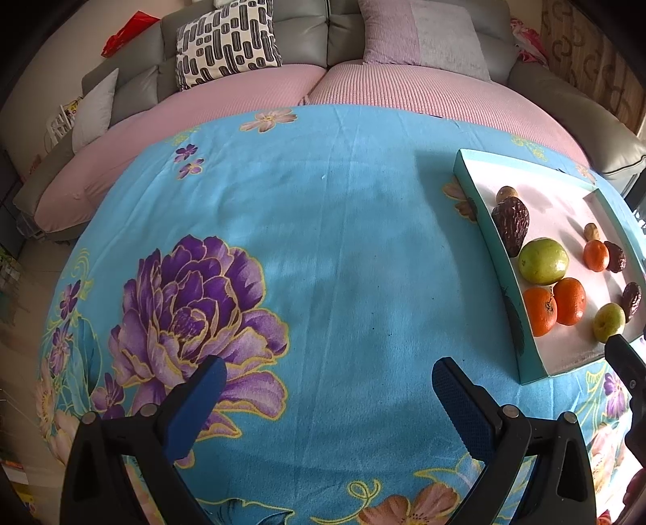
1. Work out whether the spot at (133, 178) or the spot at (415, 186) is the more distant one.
The spot at (133, 178).
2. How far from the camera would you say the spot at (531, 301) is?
~13.3 centimeters.
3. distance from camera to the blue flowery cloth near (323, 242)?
~19.5 centimeters.
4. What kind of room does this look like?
A living room.
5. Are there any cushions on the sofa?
Yes, there are several cushions on the sofa.
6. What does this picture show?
Dark gripper jaws reach over a table with a blue floral cloth and a shallow box of fruit, with a grey sofa behind it.
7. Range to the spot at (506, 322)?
~15.1 centimeters.
